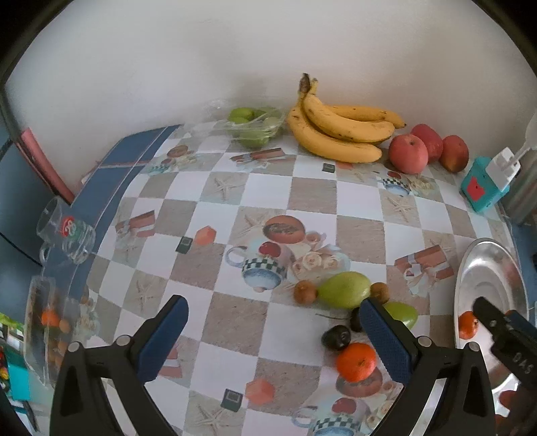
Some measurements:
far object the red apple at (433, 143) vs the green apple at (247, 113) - The green apple
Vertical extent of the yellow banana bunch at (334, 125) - 78 millimeters
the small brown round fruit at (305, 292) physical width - 23 millimeters
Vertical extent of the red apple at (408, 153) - 56 millimeters
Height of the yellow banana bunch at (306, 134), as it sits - 58 millimeters
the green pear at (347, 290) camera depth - 183 millimeters
